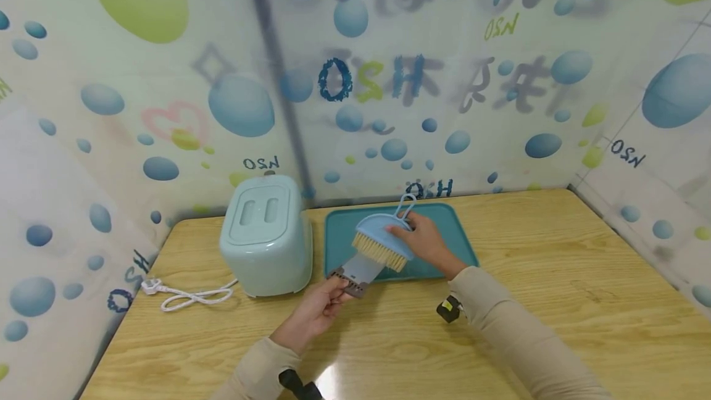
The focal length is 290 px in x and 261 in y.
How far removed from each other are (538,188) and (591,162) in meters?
0.121

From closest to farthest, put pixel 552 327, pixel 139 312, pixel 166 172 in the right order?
pixel 552 327 < pixel 139 312 < pixel 166 172

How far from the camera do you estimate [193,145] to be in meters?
0.605

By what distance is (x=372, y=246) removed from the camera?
0.545 m

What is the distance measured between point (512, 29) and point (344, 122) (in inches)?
13.69

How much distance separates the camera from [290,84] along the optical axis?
523mm

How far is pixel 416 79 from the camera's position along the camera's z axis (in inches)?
21.91

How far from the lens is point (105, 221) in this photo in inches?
20.60

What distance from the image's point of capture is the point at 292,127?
1.915 feet

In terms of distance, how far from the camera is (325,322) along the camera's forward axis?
435 mm

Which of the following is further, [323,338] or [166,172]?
[166,172]

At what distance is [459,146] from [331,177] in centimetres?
30.3

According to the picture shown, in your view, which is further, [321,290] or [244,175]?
[244,175]

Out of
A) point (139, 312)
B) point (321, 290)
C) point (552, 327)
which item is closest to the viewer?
point (321, 290)

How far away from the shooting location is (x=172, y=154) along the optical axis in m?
0.620

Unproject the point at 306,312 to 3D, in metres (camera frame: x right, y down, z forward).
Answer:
(-0.070, 0.180, 0.416)

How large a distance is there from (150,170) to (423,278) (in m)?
0.616

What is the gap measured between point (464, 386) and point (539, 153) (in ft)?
1.760

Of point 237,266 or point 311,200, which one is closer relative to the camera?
point 237,266

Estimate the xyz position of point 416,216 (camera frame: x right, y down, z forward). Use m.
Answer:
(0.102, 0.030, 0.492)

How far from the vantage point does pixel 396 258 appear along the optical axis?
531 mm

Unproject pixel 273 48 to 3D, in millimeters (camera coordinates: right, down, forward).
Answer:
(-133, -273, 478)

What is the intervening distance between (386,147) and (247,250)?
1.241ft
